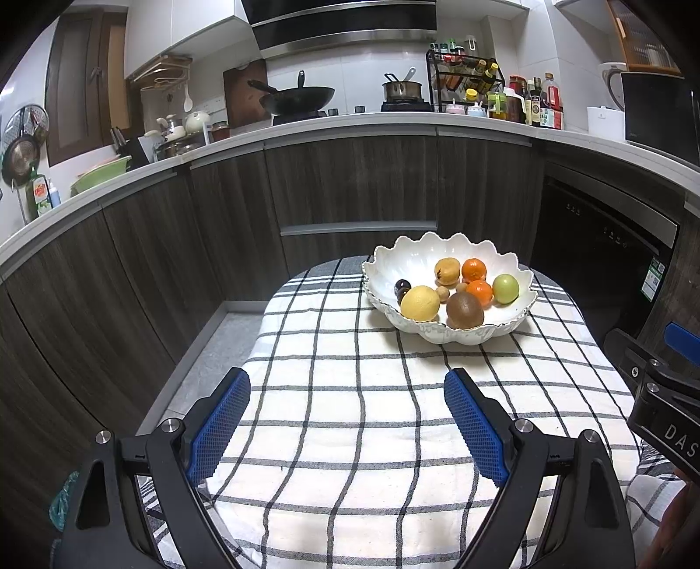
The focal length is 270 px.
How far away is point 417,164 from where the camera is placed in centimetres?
79.1

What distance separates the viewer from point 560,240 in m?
0.654

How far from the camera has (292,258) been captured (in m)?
1.060

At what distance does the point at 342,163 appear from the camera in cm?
82.4

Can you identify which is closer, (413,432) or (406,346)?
(413,432)

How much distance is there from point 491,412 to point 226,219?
3.653ft

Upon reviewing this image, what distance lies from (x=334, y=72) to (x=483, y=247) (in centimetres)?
124.7

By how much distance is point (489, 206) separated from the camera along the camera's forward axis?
828 millimetres

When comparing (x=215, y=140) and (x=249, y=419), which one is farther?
(x=215, y=140)

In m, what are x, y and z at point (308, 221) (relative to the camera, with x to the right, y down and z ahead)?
(-0.144, -0.280, 0.963)

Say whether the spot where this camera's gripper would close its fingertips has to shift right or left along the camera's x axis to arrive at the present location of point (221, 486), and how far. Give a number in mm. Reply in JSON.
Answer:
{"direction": "left", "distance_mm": 132}

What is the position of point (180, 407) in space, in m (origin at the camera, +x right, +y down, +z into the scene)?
(-0.638, 0.420, 0.826)

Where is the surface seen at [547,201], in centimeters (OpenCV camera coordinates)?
(69.1, -33.1, 69.1)

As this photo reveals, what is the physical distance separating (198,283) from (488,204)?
1200 mm

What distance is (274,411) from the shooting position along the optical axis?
29.4cm

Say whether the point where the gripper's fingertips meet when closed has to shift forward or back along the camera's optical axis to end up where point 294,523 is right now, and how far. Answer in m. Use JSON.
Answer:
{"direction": "forward", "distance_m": 0.049}

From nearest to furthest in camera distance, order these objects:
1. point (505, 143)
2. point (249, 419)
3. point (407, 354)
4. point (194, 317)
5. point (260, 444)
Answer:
point (260, 444), point (249, 419), point (407, 354), point (505, 143), point (194, 317)

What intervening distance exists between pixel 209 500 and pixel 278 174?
3.081ft

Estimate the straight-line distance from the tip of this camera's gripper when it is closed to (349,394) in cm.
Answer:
19.8

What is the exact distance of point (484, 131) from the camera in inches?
26.63

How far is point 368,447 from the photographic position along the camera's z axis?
0.815 feet

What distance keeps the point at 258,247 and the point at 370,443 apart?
0.952 meters

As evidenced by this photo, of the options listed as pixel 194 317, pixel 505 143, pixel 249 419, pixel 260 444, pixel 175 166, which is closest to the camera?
pixel 260 444

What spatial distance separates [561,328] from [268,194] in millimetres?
964

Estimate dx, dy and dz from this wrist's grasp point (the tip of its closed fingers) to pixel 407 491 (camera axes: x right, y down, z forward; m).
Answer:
(0.058, 0.148, 0.071)

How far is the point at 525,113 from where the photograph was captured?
76.8 cm

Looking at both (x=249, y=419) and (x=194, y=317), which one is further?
(x=194, y=317)
